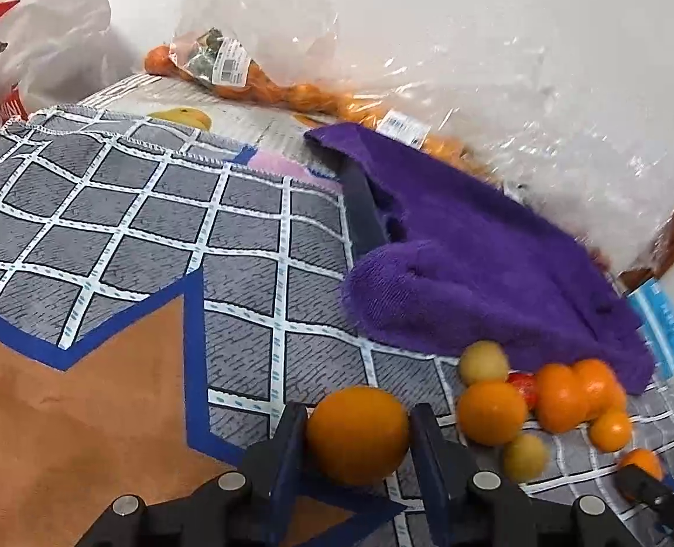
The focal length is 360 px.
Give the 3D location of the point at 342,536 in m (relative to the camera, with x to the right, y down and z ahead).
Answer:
(0.001, 0.083, 0.093)

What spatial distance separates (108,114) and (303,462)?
278 millimetres

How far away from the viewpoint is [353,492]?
107mm

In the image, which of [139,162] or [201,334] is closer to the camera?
[201,334]

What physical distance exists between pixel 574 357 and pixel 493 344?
80 mm

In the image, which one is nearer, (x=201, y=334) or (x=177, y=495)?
(x=177, y=495)

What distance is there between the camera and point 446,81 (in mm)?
388

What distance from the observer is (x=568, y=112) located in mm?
446

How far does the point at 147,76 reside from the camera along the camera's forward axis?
31.8 cm

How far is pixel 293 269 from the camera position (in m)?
0.178

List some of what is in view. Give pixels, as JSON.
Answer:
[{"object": "brown star", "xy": [54, 419]}]

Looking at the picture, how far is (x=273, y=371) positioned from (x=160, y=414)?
0.047 m

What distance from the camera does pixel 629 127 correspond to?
44.1 centimetres

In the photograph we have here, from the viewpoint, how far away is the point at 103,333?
0.370ft

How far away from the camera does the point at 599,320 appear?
1.051ft

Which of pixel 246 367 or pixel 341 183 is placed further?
pixel 341 183

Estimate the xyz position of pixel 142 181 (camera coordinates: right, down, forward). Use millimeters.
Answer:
(-118, -59, 191)

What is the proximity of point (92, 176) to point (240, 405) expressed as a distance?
16.5 cm
